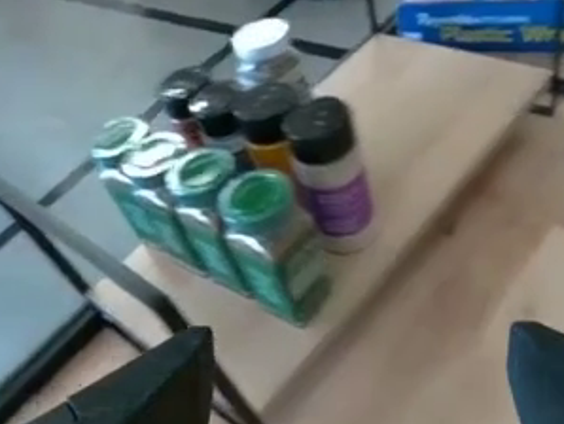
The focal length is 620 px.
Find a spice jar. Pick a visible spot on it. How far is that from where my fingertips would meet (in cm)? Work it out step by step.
Where the fingertips would meet: at (354, 354), depth ≈ 11.0 cm
Spice jar: at (275, 245), depth ≈ 36.7 cm
Ahead = object depth - fingertip depth = 36.7 - 11.0 = 25.7 cm
Right of the fingertips ≈ -2.3 cm
Down from the fingertips ≈ -2.0 cm
Straight-line distance = sqrt(ahead^2 + right^2 + down^2) = sqrt(25.7^2 + (-2.3)^2 + (-2.0)^2) = 25.9 cm
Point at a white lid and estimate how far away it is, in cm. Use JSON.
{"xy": [262, 36], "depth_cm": 49.2}
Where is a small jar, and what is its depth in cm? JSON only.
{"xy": [328, 167], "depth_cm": 39.8}
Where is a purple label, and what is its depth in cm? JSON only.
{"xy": [341, 205], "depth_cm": 42.3}
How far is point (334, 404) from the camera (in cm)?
43.1
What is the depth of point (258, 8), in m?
2.67
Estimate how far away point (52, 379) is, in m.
0.51
